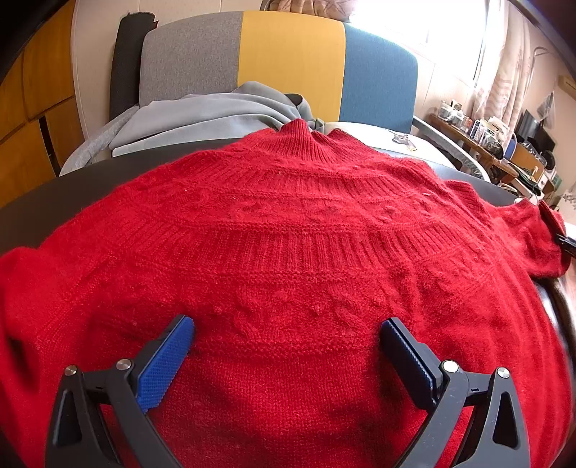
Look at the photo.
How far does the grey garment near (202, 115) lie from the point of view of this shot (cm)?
44.7 cm
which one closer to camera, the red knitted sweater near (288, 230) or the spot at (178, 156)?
the red knitted sweater near (288, 230)
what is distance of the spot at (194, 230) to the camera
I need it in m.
0.138 m
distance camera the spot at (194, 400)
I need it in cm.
7.8 cm
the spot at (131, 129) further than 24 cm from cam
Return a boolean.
true
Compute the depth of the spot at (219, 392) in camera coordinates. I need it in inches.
3.2 in
